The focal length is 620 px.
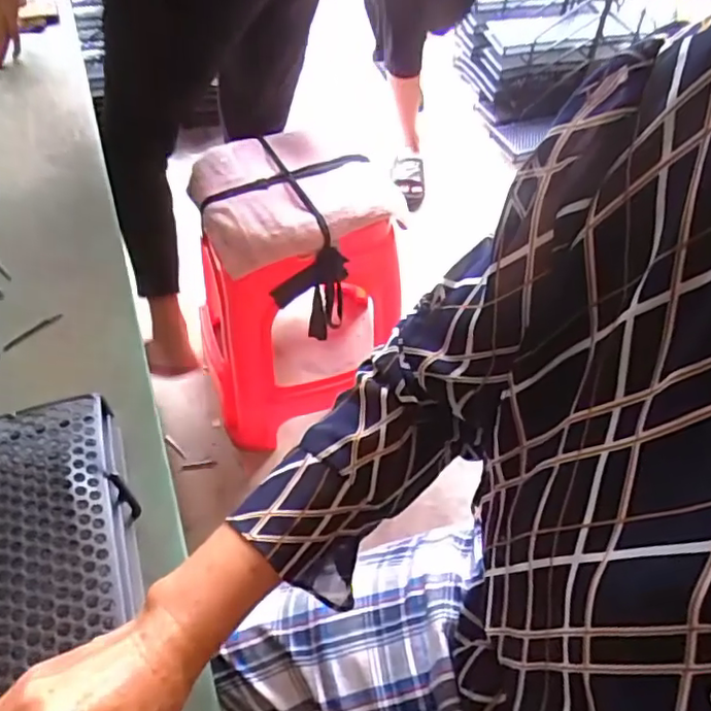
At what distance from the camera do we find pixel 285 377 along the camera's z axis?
1357mm

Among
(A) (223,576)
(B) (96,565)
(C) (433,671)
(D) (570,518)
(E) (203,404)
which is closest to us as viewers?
(D) (570,518)

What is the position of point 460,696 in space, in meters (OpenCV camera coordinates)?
(0.072, 0.234, 0.424)

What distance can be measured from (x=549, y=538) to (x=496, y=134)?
6.457ft

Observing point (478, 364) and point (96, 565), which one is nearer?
point (478, 364)

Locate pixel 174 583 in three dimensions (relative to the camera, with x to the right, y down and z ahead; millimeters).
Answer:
(-103, 130, 352)

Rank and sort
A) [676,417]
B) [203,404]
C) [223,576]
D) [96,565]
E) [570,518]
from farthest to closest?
[203,404], [96,565], [223,576], [570,518], [676,417]

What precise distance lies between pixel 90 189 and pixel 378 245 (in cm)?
45.6

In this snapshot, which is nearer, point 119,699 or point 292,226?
point 119,699

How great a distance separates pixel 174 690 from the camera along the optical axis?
0.318 m

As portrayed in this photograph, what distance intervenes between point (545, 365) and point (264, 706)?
0.373 metres

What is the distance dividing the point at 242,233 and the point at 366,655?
0.662 m

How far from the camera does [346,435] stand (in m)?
0.383

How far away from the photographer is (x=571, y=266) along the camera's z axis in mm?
274

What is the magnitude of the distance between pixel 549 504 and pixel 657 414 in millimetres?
81

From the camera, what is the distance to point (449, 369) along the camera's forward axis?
14.07 inches

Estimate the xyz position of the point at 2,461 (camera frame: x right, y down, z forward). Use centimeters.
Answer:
(-26.3, 7.9, 46.1)

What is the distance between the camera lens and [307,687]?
0.494 metres

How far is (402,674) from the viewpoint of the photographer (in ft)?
1.538

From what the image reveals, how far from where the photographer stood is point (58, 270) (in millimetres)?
725

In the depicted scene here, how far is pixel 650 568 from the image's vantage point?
0.817 ft

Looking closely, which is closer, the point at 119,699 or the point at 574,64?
the point at 119,699

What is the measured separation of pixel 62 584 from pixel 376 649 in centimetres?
23.6
